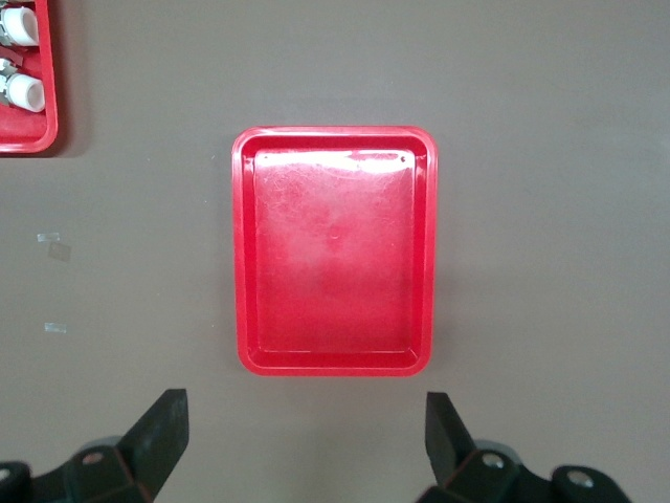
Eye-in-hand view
**Question:** what is distance of the point at (525, 310) to the camera
No need to be exact. Tell me briefly.
**Answer:** About 22 inches from the camera.

**Question:** Work out how far the point at (530, 358) is from the camera's viewpoint. No need to be exact. Tell me briefly.
**Answer:** Estimated at 23 inches.

**Question:** Can you tell how far the point at (410, 165) is from the camera? No need to be exact. Answer in a sentence.
**Answer:** It's roughly 21 inches from the lens.

**Question:** I'd like the distance from the camera to the point at (646, 53). No need to be exact. Answer in a sentence.
**Answer:** I'd estimate 21 inches.

**Question:** Say the depth of the point at (287, 346). No need to be exact. Tell me briefly.
**Answer:** About 23 inches from the camera.

